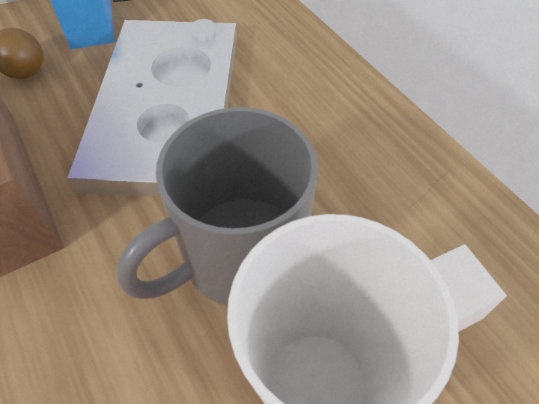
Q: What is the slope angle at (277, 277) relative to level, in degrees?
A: 83°
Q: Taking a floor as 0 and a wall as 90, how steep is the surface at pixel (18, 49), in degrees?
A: 51°
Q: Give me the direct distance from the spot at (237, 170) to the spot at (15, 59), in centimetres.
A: 21.4 centimeters
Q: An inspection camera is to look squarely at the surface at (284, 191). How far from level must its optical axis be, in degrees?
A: 0°
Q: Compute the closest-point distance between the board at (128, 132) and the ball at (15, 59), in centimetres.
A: 5.6 centimeters
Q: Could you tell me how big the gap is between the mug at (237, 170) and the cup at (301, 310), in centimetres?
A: 1.6 centimeters
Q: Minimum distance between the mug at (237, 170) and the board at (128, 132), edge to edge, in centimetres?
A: 0.6 centimeters
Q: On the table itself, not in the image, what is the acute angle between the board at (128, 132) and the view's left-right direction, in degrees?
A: 87°
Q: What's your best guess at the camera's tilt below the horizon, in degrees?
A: 56°
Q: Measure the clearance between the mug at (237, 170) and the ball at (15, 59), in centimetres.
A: 19.5 centimeters
